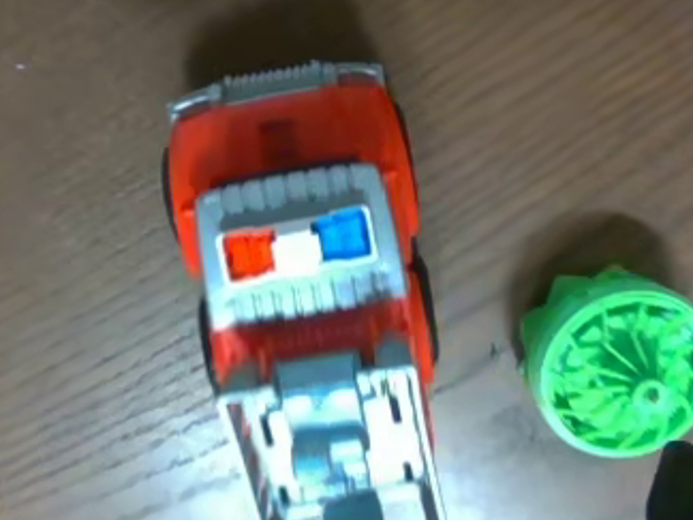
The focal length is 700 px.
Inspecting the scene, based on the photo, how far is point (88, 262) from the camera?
0.203 metres

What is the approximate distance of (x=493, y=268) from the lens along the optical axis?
0.211 meters

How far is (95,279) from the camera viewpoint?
205mm

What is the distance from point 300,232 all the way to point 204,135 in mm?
39

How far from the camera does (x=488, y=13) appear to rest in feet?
0.625

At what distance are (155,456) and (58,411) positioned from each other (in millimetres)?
34

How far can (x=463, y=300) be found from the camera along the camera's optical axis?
0.213m

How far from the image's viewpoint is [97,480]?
0.223 meters

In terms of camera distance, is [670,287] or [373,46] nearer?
[373,46]

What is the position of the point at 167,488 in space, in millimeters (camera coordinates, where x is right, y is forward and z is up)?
(-58, 225, -74)

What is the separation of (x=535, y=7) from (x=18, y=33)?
143 millimetres

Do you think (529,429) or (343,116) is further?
(529,429)

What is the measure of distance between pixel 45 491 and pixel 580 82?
20.8cm

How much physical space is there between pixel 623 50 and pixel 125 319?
0.164 meters

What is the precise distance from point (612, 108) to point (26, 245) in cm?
17.5

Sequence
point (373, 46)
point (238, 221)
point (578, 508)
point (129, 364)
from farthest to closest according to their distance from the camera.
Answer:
point (578, 508) > point (129, 364) > point (373, 46) > point (238, 221)

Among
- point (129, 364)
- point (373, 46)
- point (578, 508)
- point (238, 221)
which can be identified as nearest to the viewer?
point (238, 221)

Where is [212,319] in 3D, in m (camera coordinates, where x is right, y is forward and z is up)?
(-0.027, 0.139, -0.012)

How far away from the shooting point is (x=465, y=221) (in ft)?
0.677

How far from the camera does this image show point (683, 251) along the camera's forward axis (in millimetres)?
213

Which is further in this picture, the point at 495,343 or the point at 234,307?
the point at 495,343

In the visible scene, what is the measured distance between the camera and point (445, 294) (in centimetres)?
21.2

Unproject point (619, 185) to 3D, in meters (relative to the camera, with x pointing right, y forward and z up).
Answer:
(0.079, 0.206, 0.022)
